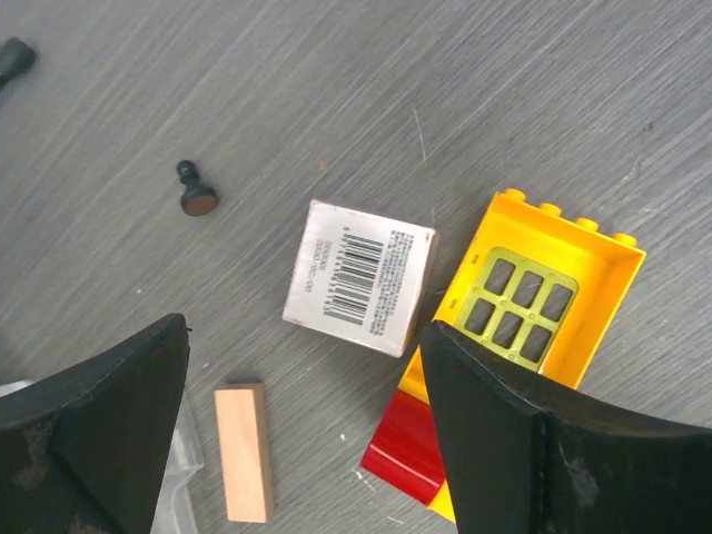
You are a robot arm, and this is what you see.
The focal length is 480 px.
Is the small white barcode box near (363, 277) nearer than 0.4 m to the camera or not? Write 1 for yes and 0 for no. 1
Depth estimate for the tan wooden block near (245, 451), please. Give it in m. ~0.260 m.
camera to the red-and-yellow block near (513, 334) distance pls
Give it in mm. ~242 mm.
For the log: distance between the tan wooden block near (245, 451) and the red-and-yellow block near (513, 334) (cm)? ~15.5 cm.
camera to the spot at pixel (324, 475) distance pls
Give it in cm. ~26.5 cm.
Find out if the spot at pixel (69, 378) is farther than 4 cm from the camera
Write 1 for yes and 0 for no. 1
